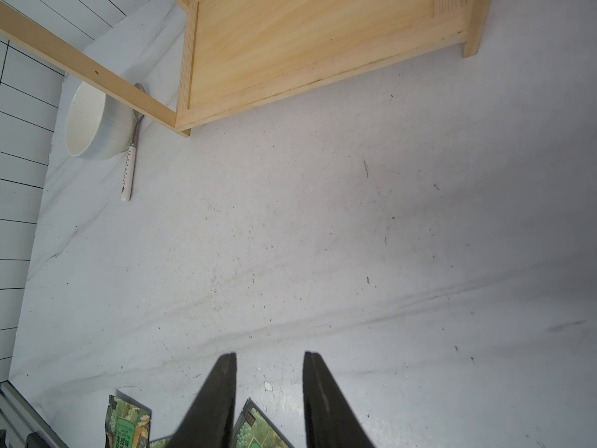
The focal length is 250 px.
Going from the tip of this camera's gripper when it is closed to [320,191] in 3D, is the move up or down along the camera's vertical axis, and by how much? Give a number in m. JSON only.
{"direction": "up", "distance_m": 0.078}

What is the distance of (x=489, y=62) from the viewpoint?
19.7cm

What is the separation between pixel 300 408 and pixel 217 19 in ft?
1.33

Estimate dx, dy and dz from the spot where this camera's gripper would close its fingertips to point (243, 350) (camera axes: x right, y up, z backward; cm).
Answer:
(-4.4, -6.4, -14.6)

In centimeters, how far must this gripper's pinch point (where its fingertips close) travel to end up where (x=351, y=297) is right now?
12.6

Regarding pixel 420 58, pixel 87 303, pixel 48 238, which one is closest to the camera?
pixel 420 58

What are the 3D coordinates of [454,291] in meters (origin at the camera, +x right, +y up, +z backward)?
(0.104, -0.043, -0.183)

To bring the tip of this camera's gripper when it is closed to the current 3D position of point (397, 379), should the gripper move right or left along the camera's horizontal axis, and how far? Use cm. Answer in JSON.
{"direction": "right", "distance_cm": 8.0}

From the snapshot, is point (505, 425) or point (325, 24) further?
point (325, 24)

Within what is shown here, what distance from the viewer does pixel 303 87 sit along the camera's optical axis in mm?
232

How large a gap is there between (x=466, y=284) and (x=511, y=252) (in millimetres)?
31

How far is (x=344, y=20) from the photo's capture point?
0.740 feet

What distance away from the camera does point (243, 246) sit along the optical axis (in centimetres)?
26.0

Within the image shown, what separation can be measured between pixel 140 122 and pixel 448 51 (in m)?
0.41

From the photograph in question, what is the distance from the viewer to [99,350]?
1.106 ft

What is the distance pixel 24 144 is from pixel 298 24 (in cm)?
69.6

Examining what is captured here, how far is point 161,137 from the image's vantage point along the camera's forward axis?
0.35 metres

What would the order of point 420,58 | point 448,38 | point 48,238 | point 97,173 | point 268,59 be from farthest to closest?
point 48,238
point 97,173
point 268,59
point 420,58
point 448,38

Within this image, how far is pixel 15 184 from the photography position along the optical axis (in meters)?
0.50

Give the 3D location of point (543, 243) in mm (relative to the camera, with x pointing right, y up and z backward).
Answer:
(147, -11, -170)

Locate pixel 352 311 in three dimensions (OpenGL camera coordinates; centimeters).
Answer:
(4.2, -6.5, -20.6)

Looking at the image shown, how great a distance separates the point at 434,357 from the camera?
0.18 meters

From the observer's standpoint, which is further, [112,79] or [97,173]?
[97,173]

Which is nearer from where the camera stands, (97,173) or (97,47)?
(97,173)

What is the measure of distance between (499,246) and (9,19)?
0.37 meters

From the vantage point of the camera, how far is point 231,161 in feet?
0.94

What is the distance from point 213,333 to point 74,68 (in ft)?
0.88
